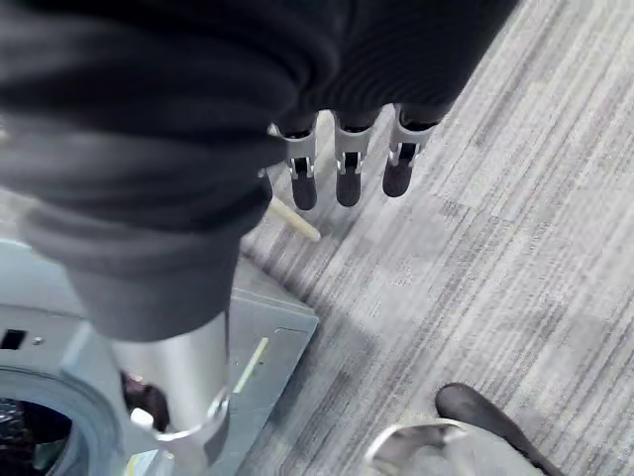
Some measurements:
Along the camera's viewing axis, the spot at (609, 100) is 20 in out.
In this image, the depth of the spot at (479, 50) is roughly 3 in.
Between the spot at (403, 330) and the spot at (362, 66), the lens is nearest to the spot at (362, 66).
As far as I can tell, the spot at (370, 49) is 3 in from the camera.
